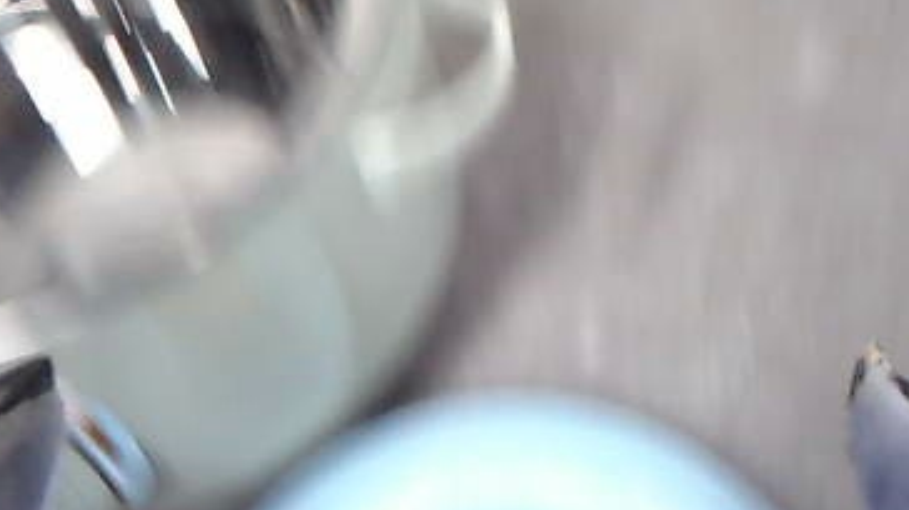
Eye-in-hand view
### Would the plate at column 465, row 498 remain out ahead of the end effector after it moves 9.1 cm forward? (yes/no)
yes

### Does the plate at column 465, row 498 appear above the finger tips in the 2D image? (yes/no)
no

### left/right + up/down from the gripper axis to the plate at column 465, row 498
0.2 cm right; 15.7 cm down

